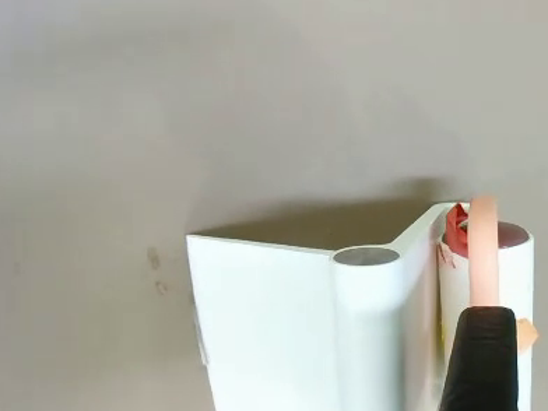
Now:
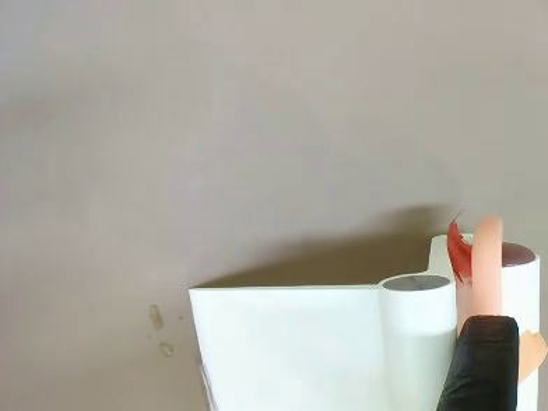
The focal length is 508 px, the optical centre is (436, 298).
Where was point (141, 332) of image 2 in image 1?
[141, 271]
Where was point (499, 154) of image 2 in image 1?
[518, 125]
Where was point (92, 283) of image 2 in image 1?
[100, 226]
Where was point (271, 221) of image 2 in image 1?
[266, 179]
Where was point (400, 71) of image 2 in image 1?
[409, 38]
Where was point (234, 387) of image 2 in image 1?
[219, 330]
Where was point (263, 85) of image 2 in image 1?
[264, 51]
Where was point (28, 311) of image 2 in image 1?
[44, 247]
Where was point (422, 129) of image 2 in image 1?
[430, 95]
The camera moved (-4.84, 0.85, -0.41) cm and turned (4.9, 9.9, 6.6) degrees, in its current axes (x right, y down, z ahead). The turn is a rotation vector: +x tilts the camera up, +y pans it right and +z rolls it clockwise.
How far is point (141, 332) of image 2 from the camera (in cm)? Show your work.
Match in image 1: (141, 271)
Lens distortion: too large to triangulate
Depth by eye ≈ 18.5 cm
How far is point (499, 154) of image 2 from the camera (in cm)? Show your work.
Match in image 1: (518, 125)
Lens distortion: too large to triangulate
Depth by eye ≈ 28.2 cm
